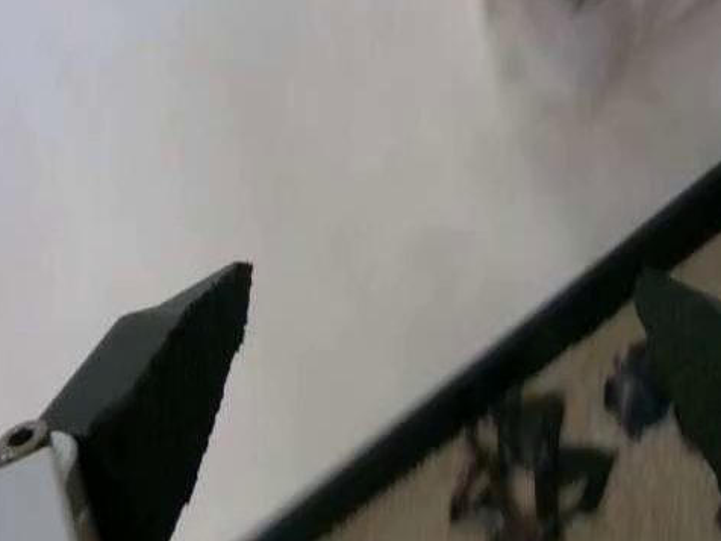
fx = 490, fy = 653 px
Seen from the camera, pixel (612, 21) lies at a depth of 34.3 centimetres.
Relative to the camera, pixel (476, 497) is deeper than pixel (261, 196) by 5.9 centimetres.
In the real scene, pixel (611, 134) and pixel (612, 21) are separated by 8.5 centimetres, point to point.
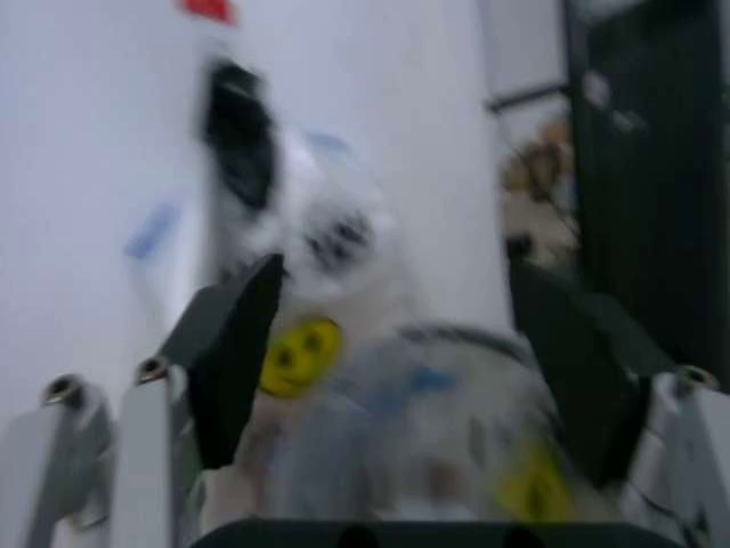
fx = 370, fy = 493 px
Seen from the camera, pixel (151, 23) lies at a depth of 45.1 centimetres.
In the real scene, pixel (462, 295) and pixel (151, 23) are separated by 66.7 centimetres, point to point.
